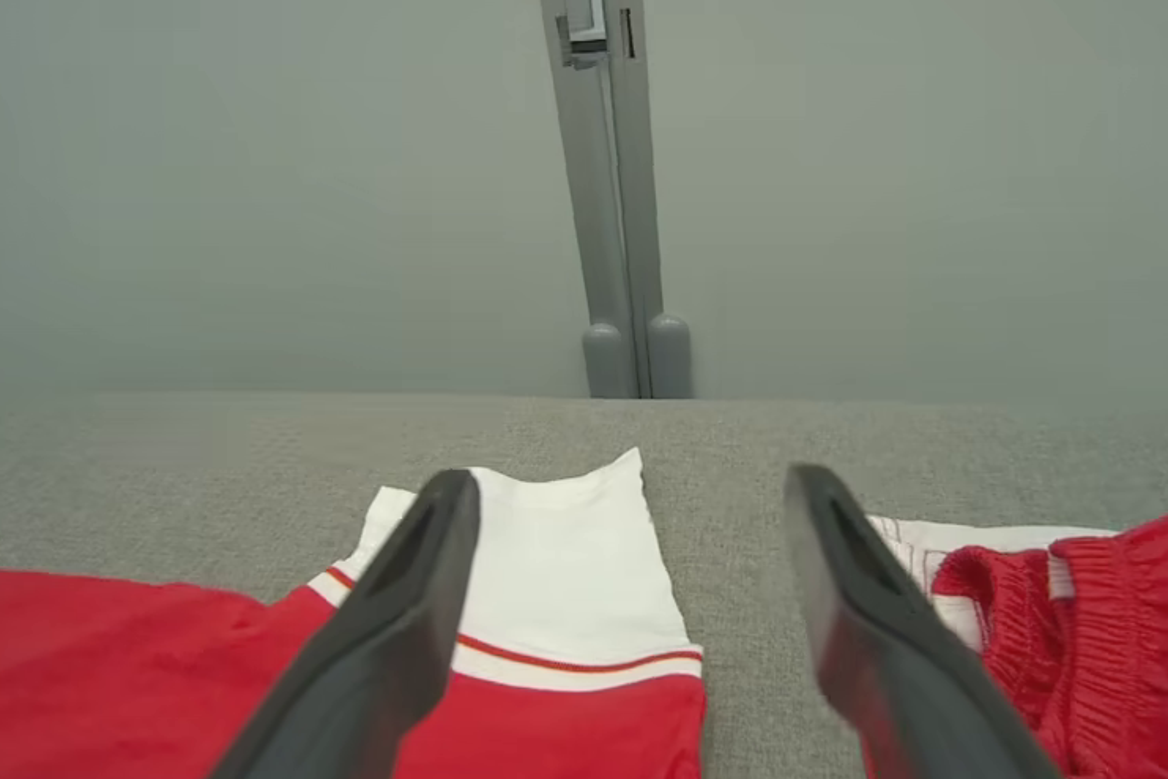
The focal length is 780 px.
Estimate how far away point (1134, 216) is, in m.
0.53
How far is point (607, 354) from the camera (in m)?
0.66
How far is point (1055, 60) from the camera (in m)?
0.49
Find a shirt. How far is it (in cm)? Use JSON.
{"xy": [66, 715], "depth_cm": 25.5}
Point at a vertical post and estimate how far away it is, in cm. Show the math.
Location: (604, 177)
Opposite edges: (561, 135), (650, 124)
Size in pixels = √((650 − 561)² + (135 − 124)²) = 90 px
True size ≈ 6.4 cm
Depth = focal length × true size / size in pixels = 780 × 6.4 / 90 = 55.5 cm
